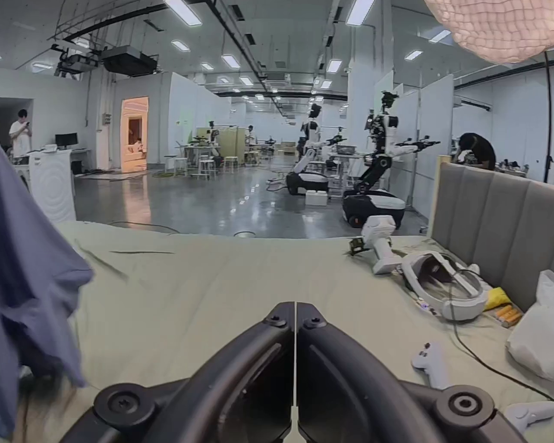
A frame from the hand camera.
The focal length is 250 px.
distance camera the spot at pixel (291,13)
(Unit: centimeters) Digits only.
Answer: 486.4
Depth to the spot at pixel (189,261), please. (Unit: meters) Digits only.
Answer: 0.790
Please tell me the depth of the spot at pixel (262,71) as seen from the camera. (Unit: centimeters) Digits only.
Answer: 673.7
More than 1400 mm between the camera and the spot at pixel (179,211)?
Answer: yes
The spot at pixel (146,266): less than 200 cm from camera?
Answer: yes
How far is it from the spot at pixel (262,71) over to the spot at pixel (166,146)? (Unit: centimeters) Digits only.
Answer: 374.1
